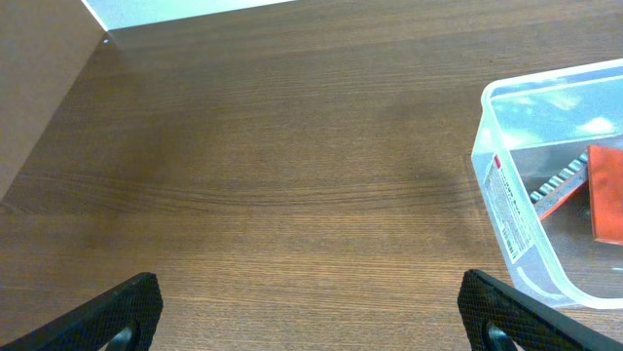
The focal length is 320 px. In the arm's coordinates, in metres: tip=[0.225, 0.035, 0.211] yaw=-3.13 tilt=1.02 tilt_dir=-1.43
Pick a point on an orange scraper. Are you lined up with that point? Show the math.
Orange scraper: pixel (604, 156)
Spot straight below the gripper: (359, 341)
Offset right in the image ≈ 0.243 m
Offset up in the image ≈ 0.150 m
Image right, in the arm's axes = (cos(yaw), sin(yaw)) = (cos(-3.13), sin(-3.13)) = (-1.000, -0.012)
Image up, in the arm's axes = (-sin(yaw), cos(yaw)) = (0.012, -1.000)
Move = offset right * image right + offset up * image up = 0.243 * (-1.000, -0.012) + 0.150 * (0.012, -1.000) = (-0.241, -0.153) m
New position = tip + move = (0.225, 0.035) + (-0.241, -0.153) = (-0.016, -0.118) m
Length of the move = sqrt((-0.241)^2 + (-0.153)^2) = 0.285 m
Lined up (within 0.02 m)? 0.285 >= 0.02, so no
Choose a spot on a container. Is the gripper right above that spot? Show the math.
Container: pixel (552, 111)
Spot straight below the gripper: (359, 341)
Offset right in the image ≈ 0.199 m
Offset up in the image ≈ 0.188 m
Image right, in the arm's axes = (cos(yaw), sin(yaw)) = (cos(-3.13), sin(-3.13)) = (-1.000, -0.012)
Image up, in the arm's axes = (-sin(yaw), cos(yaw)) = (0.012, -1.000)
Move = offset right * image right + offset up * image up = 0.199 * (-1.000, -0.012) + 0.188 * (0.012, -1.000) = (-0.197, -0.190) m
New position = tip + move = (0.225, 0.035) + (-0.197, -0.190) = (0.028, -0.155) m
Length of the move = sqrt((-0.197)^2 + (-0.190)^2) = 0.274 m
Lined up (within 0.02 m)? 0.274 >= 0.02, so no
